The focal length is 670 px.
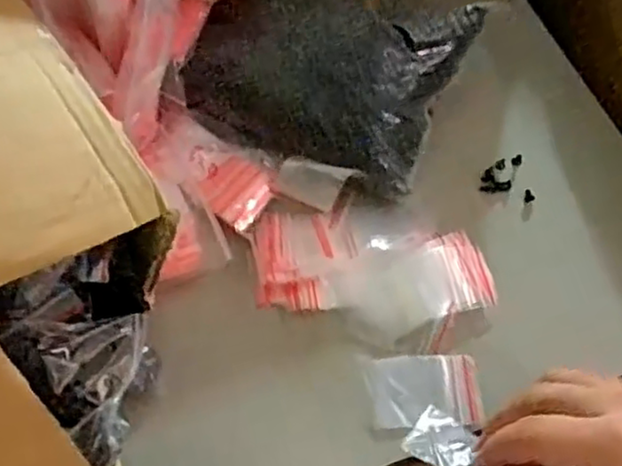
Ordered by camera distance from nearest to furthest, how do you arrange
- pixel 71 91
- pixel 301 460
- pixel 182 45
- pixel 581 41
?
pixel 71 91 < pixel 301 460 < pixel 182 45 < pixel 581 41

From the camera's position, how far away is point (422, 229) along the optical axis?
1.429 ft

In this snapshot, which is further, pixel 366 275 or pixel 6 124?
pixel 366 275

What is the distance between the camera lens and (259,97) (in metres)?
0.439

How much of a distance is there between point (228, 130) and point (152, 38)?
0.265 feet

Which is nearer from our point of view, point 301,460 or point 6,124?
point 6,124

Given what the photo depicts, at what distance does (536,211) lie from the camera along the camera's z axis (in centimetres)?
44.7

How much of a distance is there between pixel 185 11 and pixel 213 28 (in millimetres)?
27

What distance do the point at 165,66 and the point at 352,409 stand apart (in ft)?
0.792

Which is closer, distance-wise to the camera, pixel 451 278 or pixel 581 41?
pixel 451 278

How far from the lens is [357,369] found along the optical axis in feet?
1.335

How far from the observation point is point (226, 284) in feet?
1.405

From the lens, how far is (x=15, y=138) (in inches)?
12.37

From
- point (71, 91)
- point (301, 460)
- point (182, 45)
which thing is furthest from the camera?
point (182, 45)

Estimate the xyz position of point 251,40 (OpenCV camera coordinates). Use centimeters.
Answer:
(-3.9, -12.7, 43.7)

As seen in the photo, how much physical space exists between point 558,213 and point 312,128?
17.0 cm

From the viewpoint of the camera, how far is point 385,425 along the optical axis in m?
0.388

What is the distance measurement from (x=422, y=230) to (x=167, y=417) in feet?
0.643

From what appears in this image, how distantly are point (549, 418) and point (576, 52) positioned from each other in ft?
1.123

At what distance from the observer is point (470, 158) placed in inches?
18.50

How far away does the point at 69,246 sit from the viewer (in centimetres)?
30.4

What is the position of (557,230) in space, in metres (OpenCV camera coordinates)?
(0.159, -0.002, 0.441)

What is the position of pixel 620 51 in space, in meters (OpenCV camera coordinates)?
(0.231, -0.136, 0.506)
